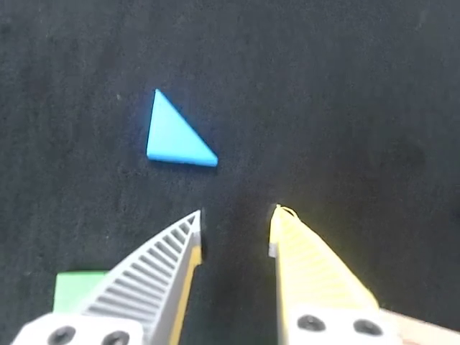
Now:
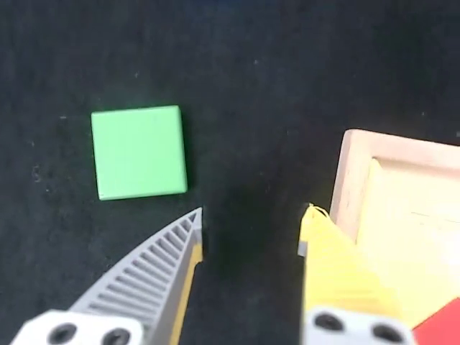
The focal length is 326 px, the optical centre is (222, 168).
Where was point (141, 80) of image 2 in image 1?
[110, 245]
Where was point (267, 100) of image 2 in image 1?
[224, 271]
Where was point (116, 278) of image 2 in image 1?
on the gripper
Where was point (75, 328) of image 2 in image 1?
on the gripper
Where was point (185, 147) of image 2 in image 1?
hidden
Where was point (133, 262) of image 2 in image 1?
on the gripper
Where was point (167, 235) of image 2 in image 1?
on the gripper
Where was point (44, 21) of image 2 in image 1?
[29, 184]
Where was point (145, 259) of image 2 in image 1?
on the gripper
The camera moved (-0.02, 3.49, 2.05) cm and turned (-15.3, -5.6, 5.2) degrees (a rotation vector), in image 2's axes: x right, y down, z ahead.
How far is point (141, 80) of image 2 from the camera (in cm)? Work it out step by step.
In image 1: (110, 245)
Lens distortion: small
With the camera's turn undone = (110, 245) rotated by (15.3, 5.6, -5.2) degrees = (151, 164)
Disparity in y = 164 − 80 = 84 px
Pixels from centre = 164 − 168 = -4 px
Depth = (focal length × move down − pixels from centre × move ahead) / disparity = (326 × 3.49 − (-4) × 2.05) / 84 = (1137.74 − (-8.2)) / 84 = 1145.94 / 84 = 13.6 cm
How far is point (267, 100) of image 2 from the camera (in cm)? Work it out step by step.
In image 1: (224, 271)
Lens distortion: small
With the camera's turn undone = (224, 271) rotated by (15.3, 5.6, -5.2) degrees = (260, 179)
Disparity in y = 179 − 100 = 79 px
Pixels from centre = 179 − 168 = 11 px
Depth = (focal length × move down − pixels from centre × move ahead) / disparity = (326 × 3.49 − 11 × 2.05) / 79 = (1137.74 − 22.55) / 79 = 1115.19 / 79 = 14.1 cm
